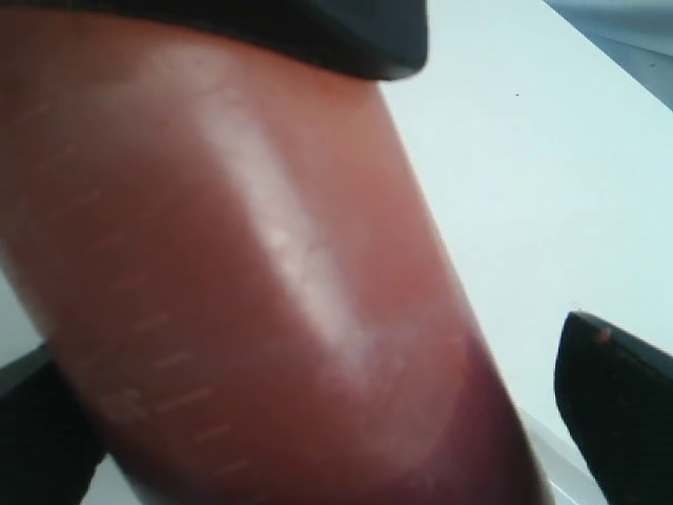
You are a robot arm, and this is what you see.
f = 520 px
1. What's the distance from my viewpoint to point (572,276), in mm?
314 mm.
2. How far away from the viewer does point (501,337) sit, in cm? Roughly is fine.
28 cm.
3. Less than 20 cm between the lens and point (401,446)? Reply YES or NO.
YES.
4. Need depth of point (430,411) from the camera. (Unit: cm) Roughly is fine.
7 cm.
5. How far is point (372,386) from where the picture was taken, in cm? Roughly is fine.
7 cm.
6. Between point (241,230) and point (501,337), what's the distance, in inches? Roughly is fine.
10 in.
